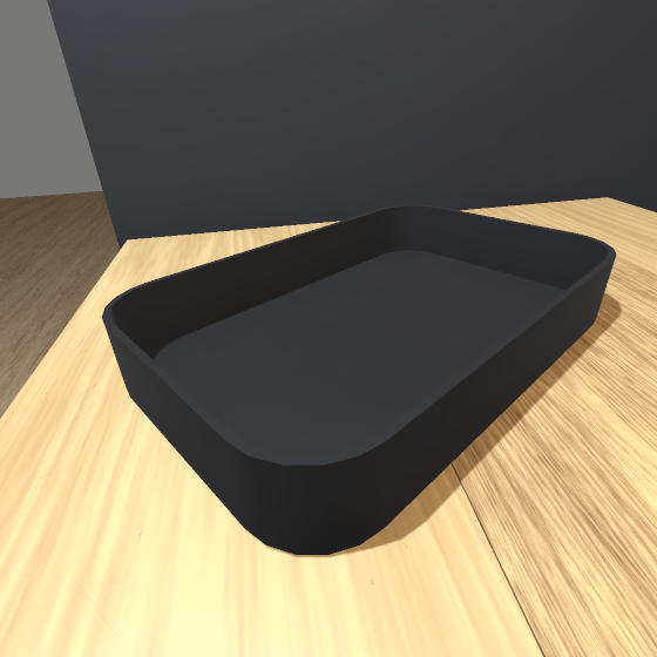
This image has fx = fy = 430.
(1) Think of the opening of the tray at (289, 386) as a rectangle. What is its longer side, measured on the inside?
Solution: around 316 millimetres
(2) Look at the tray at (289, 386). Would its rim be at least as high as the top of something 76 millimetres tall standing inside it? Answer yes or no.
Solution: no
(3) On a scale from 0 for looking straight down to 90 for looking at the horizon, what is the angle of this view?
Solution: around 60°
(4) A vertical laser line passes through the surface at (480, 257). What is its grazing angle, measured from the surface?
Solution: around 0°
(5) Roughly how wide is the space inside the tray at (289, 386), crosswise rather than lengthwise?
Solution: around 203 millimetres
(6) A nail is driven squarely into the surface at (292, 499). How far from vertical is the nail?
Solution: around 90°
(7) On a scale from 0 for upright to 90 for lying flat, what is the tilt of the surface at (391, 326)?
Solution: around 90°
